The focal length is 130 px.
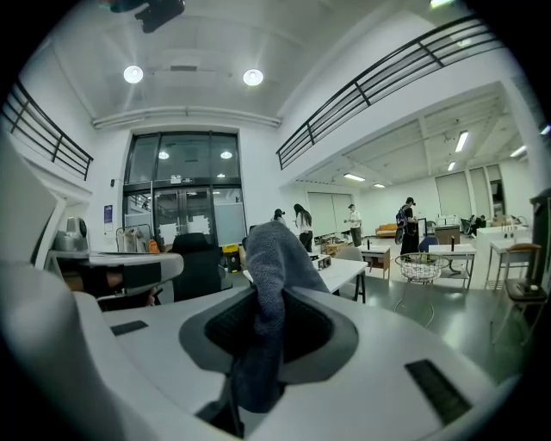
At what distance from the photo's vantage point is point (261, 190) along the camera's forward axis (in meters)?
3.896

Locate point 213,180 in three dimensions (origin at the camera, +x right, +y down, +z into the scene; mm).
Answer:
(-1690, -1246, 3494)

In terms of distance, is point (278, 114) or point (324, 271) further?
point (278, 114)

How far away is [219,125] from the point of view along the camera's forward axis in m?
3.383

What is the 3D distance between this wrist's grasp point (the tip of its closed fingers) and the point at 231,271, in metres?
3.664

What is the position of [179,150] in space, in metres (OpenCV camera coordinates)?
(-2.816, -2.223, 3.155)

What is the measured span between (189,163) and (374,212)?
7.507 meters

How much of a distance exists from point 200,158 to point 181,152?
0.649m

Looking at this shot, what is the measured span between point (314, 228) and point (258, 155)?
3.266 m

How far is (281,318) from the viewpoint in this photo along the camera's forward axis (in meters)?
0.090

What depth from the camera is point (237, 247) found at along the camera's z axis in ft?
11.719

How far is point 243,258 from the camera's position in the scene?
125.77 inches

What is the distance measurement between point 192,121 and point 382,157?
5.573 metres

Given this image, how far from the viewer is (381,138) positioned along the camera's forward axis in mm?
1914

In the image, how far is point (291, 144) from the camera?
11.273 feet

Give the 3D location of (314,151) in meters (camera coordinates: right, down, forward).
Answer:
(0.953, -1.623, 2.629)

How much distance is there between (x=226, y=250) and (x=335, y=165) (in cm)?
385.1

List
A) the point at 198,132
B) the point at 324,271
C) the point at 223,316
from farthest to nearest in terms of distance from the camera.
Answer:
the point at 198,132 → the point at 324,271 → the point at 223,316

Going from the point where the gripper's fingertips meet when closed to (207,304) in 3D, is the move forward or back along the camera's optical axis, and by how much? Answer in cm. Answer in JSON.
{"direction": "back", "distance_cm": 4.0}

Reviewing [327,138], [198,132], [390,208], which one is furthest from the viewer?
[390,208]

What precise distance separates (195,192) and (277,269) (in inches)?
156.32

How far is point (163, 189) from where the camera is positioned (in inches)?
113.55

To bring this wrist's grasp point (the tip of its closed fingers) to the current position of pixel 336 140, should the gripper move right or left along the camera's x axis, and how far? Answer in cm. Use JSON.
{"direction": "right", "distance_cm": 123.5}

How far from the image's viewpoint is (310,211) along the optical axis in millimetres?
4747

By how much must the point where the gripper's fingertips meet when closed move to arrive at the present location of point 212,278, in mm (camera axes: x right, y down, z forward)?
(-542, 454, 974)

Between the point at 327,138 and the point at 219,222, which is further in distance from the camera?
the point at 219,222

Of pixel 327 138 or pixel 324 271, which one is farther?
pixel 327 138
